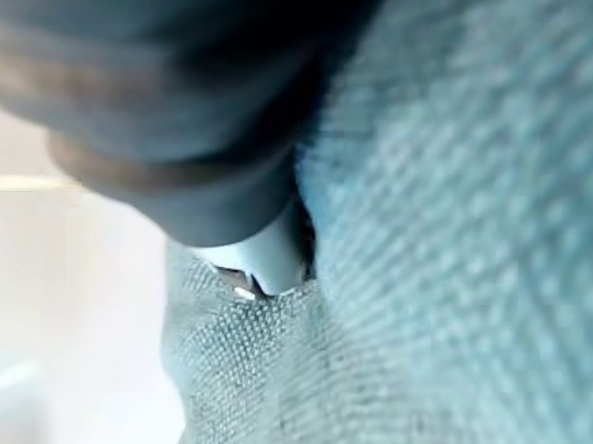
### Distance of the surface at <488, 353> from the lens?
0.059 meters

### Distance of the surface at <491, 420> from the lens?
0.061 meters

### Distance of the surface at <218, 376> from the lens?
0.114 meters

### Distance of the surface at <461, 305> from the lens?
0.062 meters

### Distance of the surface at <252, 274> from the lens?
0.096 meters

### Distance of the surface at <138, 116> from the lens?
0.063 meters

